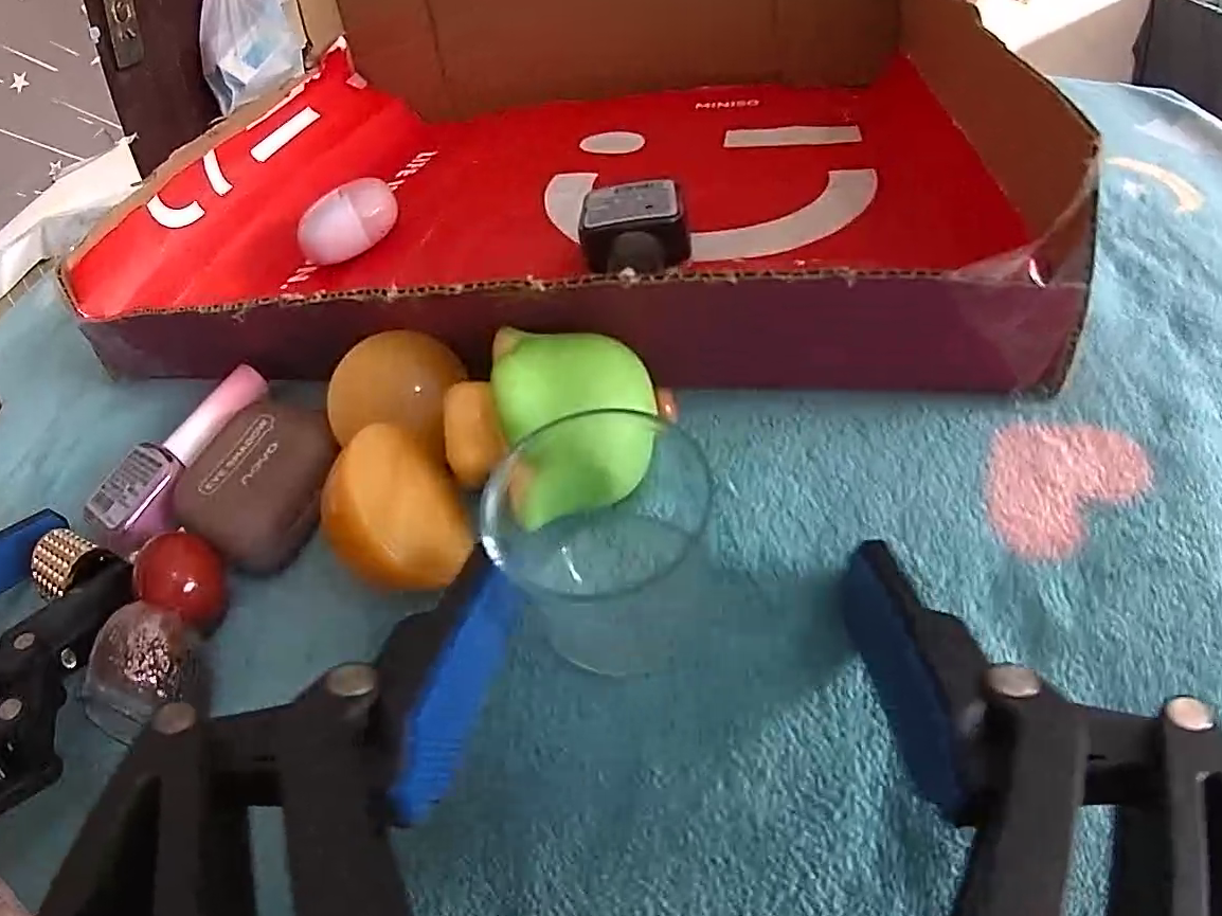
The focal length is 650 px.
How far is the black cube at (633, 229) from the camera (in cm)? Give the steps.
Physical size ≈ 3.3 cm
Edge pixels: (578, 237), (686, 222)
Size in pixels = √((686 − 578)² + (237 − 222)²) = 109 px
Distance = focal length × physical size ÷ size in pixels = 650 × 3.3 ÷ 109 = 19.7 cm
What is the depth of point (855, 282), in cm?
12.4
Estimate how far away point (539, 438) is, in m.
0.12
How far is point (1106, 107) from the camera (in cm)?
32.6
